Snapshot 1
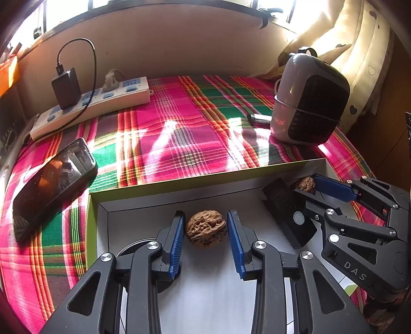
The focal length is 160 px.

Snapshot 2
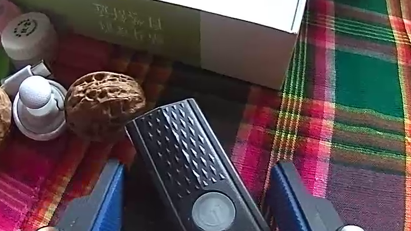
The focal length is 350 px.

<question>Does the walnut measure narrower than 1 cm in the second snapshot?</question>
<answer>No</answer>
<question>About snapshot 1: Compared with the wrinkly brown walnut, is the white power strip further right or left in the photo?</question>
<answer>Left</answer>
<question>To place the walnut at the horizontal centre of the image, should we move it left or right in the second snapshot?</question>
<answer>Right</answer>
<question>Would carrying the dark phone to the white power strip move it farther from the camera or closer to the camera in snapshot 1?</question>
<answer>Farther</answer>
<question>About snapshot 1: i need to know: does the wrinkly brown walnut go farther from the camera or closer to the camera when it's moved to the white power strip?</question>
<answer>Farther</answer>
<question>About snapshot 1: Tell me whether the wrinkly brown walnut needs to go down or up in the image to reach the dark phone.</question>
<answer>Up</answer>
